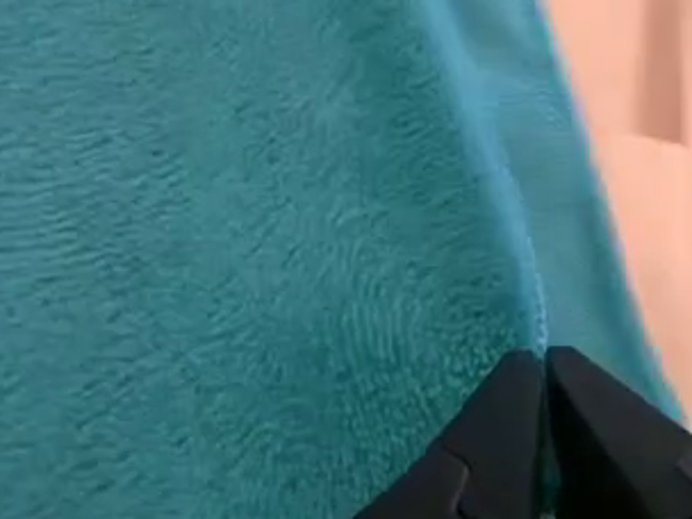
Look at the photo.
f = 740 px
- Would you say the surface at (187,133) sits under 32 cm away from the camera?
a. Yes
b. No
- a.
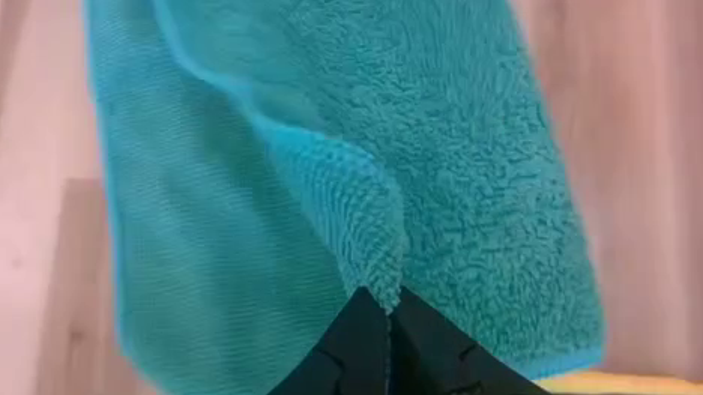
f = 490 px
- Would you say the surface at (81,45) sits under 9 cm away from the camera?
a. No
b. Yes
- a.
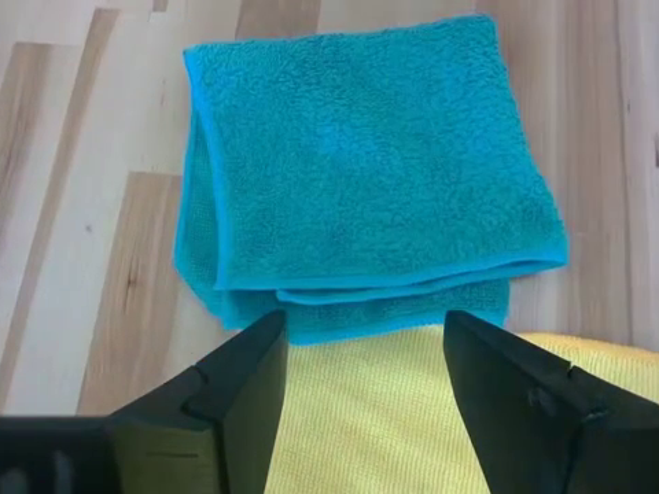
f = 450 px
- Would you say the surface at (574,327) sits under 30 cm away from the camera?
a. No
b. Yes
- b.
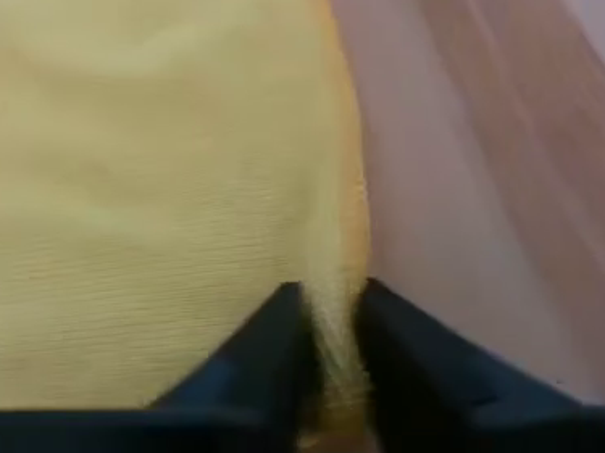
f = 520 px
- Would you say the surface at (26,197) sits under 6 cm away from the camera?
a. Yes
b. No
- b.
